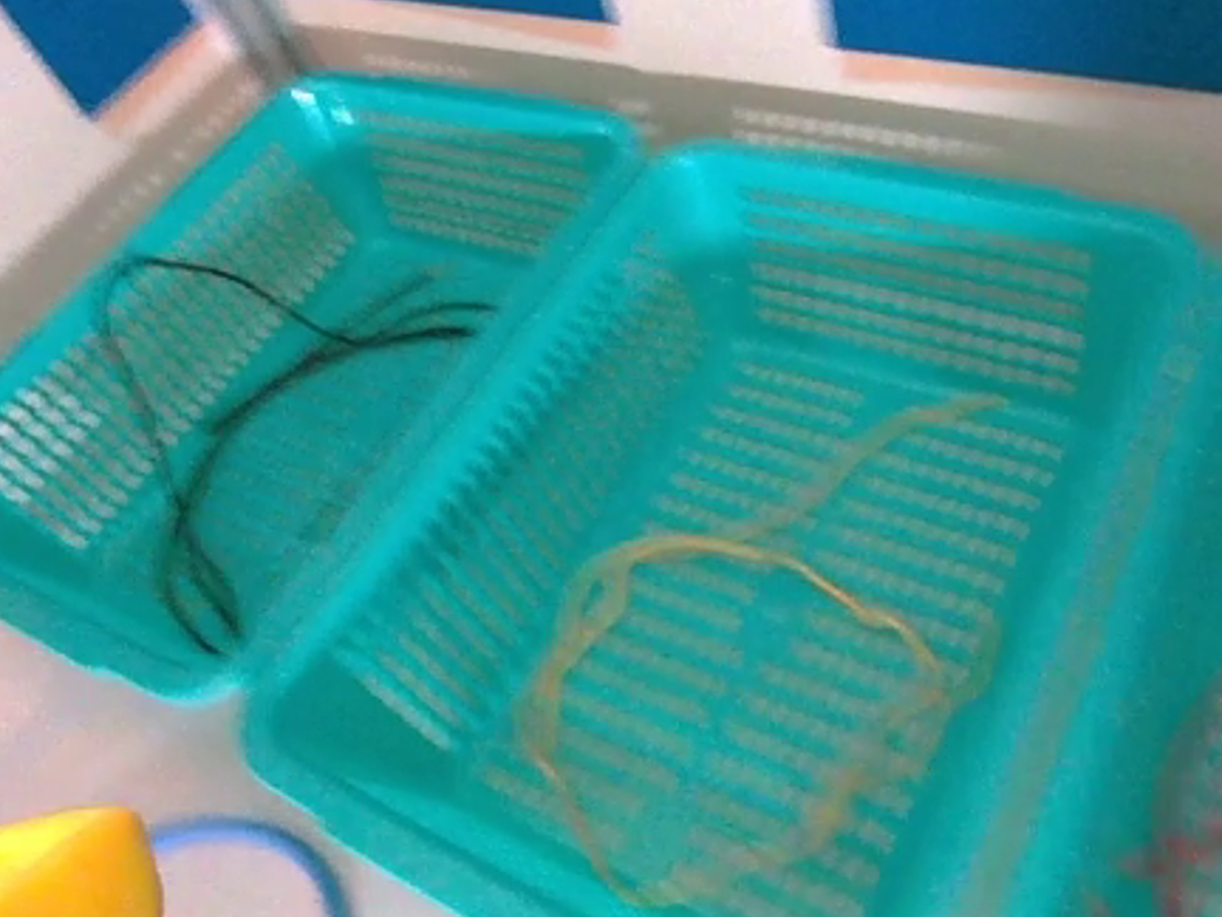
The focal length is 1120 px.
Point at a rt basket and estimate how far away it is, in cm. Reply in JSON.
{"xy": [369, 202], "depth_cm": 70.0}
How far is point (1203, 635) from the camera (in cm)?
44.2
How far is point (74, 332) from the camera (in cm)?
58.0
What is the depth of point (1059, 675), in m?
0.344
